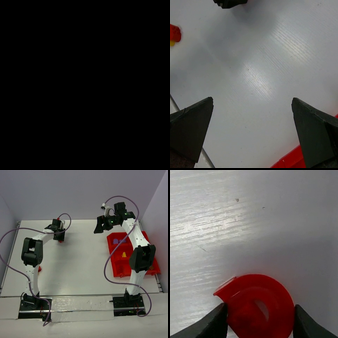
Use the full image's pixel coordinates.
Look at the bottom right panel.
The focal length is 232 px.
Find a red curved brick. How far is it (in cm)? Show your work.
Pixel: (264, 319)
Endpoints: (232, 328), (286, 290)
Span in the image = √((286 - 232)² + (328 - 290)²) = 66 px
True span ≈ 4.0 cm
Depth = focal length · true span / span in the image = 232 · 4.0 / 66 = 14.1 cm
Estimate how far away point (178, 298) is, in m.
0.149
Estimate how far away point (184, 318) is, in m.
0.153
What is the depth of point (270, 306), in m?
0.137
